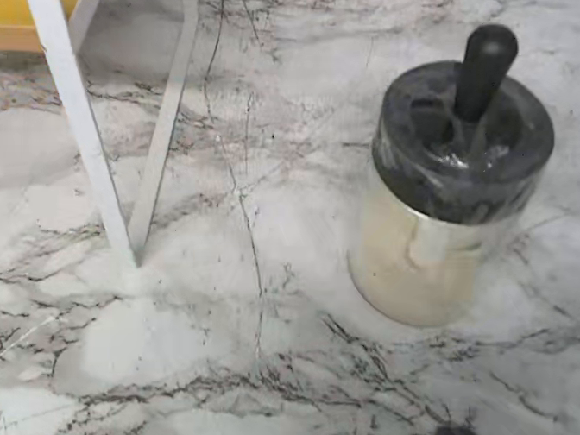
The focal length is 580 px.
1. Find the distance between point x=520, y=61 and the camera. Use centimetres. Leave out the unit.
42
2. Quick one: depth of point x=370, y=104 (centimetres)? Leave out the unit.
40
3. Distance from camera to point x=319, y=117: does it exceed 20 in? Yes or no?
no
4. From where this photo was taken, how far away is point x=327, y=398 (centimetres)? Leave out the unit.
30
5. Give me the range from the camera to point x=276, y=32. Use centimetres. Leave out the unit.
43
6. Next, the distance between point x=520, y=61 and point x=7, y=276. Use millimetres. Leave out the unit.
359
